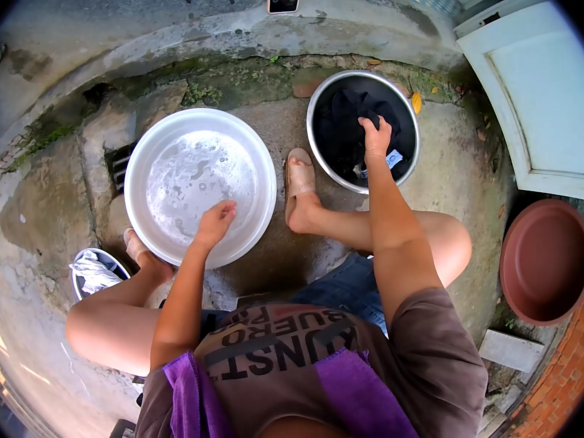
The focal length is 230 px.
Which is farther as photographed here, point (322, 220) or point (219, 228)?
point (322, 220)

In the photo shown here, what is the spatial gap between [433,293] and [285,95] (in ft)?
2.178

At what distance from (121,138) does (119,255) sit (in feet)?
1.500

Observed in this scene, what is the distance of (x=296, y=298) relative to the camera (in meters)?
0.500

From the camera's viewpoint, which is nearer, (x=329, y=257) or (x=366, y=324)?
(x=366, y=324)

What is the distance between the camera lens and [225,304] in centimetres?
73.0

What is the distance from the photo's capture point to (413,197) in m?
0.762

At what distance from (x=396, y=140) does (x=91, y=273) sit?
1.163 metres

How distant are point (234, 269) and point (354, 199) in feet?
1.519

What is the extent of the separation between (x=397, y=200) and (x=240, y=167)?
15.83 inches

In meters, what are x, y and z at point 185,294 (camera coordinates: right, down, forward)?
(-0.188, 0.135, 0.353)

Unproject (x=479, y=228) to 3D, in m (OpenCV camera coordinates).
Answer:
(0.954, 0.045, 0.853)

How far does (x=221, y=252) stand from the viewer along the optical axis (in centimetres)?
59.3

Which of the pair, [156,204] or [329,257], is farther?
[329,257]

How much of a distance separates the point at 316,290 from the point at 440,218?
11.55 inches

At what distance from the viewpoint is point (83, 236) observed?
26.28 inches

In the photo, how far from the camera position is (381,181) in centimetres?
41.4

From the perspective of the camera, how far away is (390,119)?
0.589 m

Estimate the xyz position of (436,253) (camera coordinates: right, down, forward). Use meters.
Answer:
(0.242, 0.057, 0.319)

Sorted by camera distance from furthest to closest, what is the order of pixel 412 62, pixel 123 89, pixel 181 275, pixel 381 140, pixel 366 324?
pixel 412 62 > pixel 123 89 > pixel 381 140 > pixel 181 275 > pixel 366 324

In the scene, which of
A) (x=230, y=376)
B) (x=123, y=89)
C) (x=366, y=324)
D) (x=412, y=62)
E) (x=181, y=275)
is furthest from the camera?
(x=412, y=62)

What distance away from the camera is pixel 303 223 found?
63.2 cm

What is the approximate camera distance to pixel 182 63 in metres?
0.531
